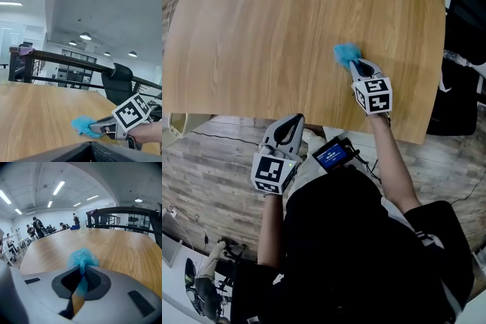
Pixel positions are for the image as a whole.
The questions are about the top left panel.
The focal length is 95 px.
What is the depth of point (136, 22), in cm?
331.4
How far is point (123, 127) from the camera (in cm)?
24.9
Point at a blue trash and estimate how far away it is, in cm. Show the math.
Position in the image: (82, 124)
Edge pixels: (80, 116), (91, 137)
Apparent size = sqrt((91 - 80)^2 + (137 - 116)^2) = 24 px
Real size: about 8.6 cm
Depth = focal length * real size / apparent size = 95 * 8.6 / 24 = 34.0 cm
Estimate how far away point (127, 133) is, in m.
0.259
